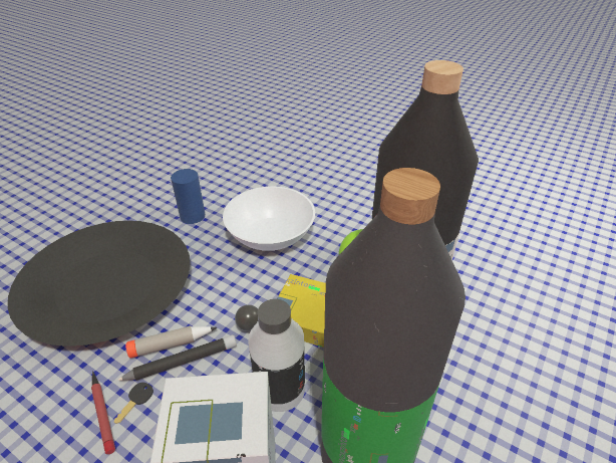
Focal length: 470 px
Input: camera to point <349, 432> distance pls
I need it in centimetres. Digits only.
Output: 34.9
Input: how far the plate located at <98, 283> from the bottle located at <279, 354>
I need it in centimetres. Digits only.
Output: 31.5
Input: The plate located at <98, 283> or the marker located at <166, 340>, which one's closer?
Output: marker
Input: The marker located at <166, 340> and the pen located at <102, 417>: distance? I need it in centimetres. Digits only.
Output: 9.7
